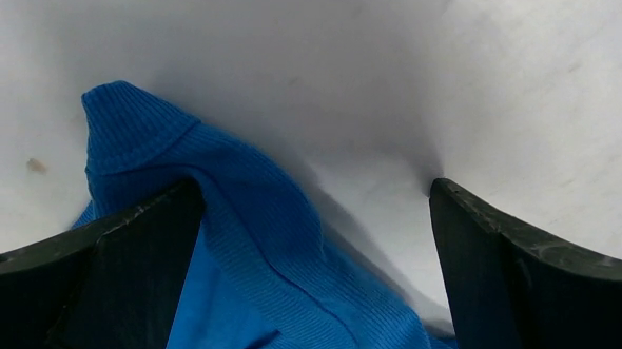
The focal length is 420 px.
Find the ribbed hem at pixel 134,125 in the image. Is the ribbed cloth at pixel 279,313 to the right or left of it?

Right

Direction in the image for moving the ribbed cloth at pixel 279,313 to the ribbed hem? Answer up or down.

Up

